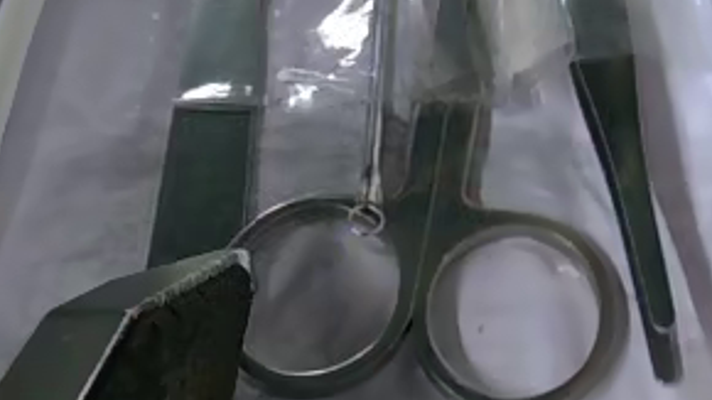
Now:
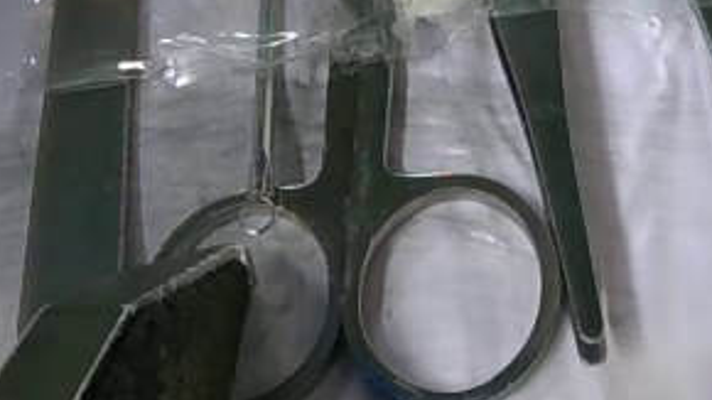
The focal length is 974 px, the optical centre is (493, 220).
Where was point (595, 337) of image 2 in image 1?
[669, 358]
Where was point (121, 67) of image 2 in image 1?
[241, 96]
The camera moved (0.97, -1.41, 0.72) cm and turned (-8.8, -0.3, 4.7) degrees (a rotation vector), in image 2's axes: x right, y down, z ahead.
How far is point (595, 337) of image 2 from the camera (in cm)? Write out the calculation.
Match in image 1: (669, 358)
Lens distortion: small
Without the rotation = (669, 358) rotated by (8.8, 0.3, -4.7) degrees = (677, 193)
Parallax in y = 193 − 337 = -144 px
Pixels from centre = 193 − 220 = -27 px
Depth = (focal length × move down − pixels from centre × move ahead) ÷ parallax = (974 × (-1.41) − (-27) × 0.72) ÷ (-144) = (-1373.34 − (-19.44)) ÷ (-144) = -1353.9 ÷ (-144) = 9.4 cm
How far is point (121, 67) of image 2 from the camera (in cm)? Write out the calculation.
Match in image 1: (241, 96)
Lens distortion: small
Without the rotation = (241, 96) rotated by (8.8, 0.3, -4.7) degrees = (223, -38)
Parallax in y = -38 − 67 = -105 px
Pixels from centre = -38 − 220 = -258 px
Depth = (focal length × move down − pixels from centre × move ahead) ÷ parallax = (974 × (-1.41) − (-258) × 0.72) ÷ (-105) = (-1373.34 − (-185.76)) ÷ (-105) = -1187.58 ÷ (-105) = 11.3 cm
